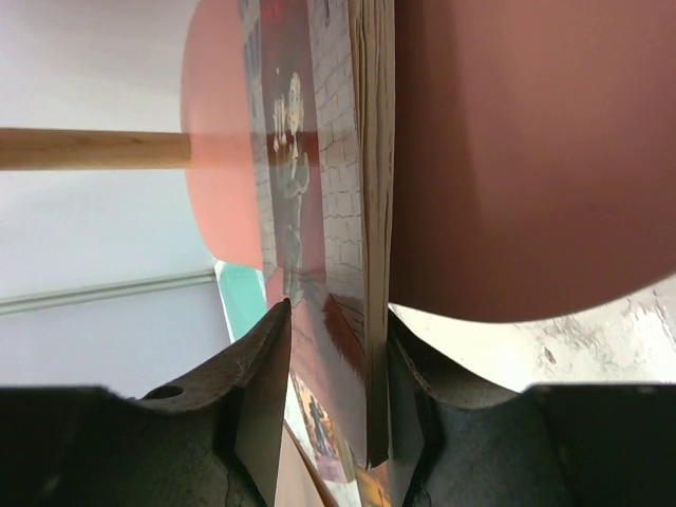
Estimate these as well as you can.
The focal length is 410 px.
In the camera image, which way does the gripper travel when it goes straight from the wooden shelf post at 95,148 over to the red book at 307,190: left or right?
right
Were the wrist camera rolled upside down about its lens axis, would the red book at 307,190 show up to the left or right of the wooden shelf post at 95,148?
left
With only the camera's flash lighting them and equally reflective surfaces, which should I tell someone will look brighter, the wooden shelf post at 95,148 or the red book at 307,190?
the red book
